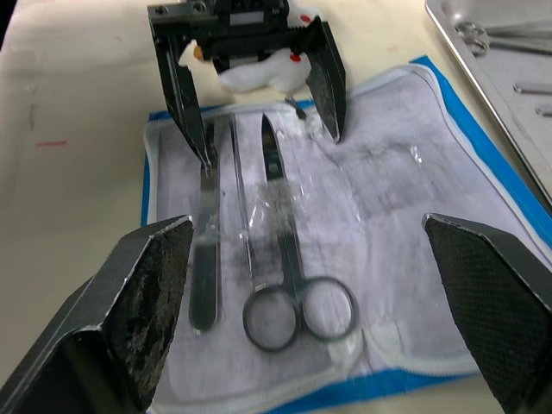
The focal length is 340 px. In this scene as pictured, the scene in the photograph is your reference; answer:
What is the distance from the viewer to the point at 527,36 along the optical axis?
264 mm

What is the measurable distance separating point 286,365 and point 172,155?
11.5 cm

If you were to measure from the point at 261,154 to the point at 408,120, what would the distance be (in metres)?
0.08

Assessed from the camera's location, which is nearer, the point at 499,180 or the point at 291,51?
the point at 499,180

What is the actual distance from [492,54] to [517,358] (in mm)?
250

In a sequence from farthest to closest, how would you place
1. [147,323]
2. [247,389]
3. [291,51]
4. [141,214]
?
[291,51], [141,214], [247,389], [147,323]

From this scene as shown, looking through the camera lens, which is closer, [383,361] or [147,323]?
[147,323]

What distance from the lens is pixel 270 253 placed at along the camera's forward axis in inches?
5.68

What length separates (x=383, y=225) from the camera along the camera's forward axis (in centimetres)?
14.6

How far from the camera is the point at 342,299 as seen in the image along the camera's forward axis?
132 millimetres

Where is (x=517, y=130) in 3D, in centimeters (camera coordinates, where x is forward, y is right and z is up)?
(17.9, 13.0, 4.0)

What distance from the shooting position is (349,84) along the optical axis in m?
0.21

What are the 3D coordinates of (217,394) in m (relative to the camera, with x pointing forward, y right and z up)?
(0.111, -0.019, -0.063)

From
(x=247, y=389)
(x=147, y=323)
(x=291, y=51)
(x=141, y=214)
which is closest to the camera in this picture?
(x=147, y=323)

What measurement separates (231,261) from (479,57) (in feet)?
0.74

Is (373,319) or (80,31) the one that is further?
(80,31)

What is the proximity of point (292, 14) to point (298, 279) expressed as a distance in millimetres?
161

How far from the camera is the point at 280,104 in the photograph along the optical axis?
0.21 metres

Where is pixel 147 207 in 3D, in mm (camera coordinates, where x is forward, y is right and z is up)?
(157, -59, -1)

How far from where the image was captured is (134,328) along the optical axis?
63 millimetres

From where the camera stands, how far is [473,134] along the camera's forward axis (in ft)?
0.59

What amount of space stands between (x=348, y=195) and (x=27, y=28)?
263mm

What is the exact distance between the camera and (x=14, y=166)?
172 mm
